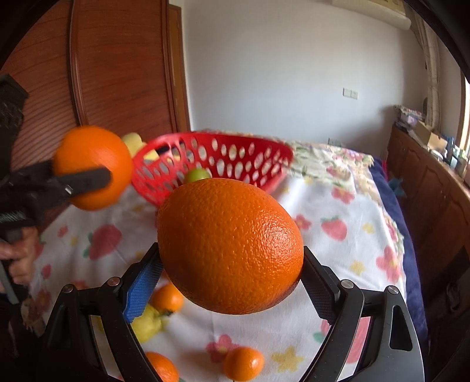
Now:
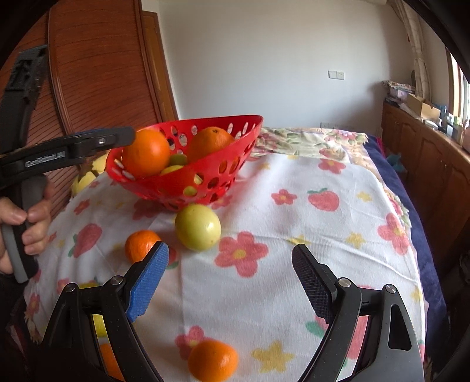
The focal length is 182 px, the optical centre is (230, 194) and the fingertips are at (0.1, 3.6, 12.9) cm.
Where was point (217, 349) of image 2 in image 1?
[251, 354]
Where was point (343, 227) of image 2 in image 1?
[348, 256]
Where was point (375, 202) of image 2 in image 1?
[376, 234]
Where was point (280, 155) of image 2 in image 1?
[298, 180]
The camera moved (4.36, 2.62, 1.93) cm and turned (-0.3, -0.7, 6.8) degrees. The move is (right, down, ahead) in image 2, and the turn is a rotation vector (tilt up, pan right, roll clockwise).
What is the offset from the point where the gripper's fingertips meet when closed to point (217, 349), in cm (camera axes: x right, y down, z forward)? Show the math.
In image 1: (251, 354)
Lens distortion: too large to triangulate
Depth by eye ~ 9.0 cm
Right of the camera ~ -0.9 cm
Down from the camera ~ 10.7 cm
From the fingertips = (right, down, depth) - fingertips = (-0.9, 10.7, 9.0) - (0.1, 3.6, 12.9) = (-1.0, 7.1, -3.9) cm
Between the fingers? no
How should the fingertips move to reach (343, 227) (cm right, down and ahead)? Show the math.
In image 1: (348, 256)
Lens distortion: too large to triangulate
Depth by eye ~ 18.7 cm
Right of the camera ~ 13.8 cm
Down from the camera ~ 4.1 cm
From the fingertips = (right, down, depth) - fingertips = (13.8, 4.1, 18.7) - (0.1, 3.6, 12.9) = (13.7, 0.5, 5.8) cm
Between the fingers? no
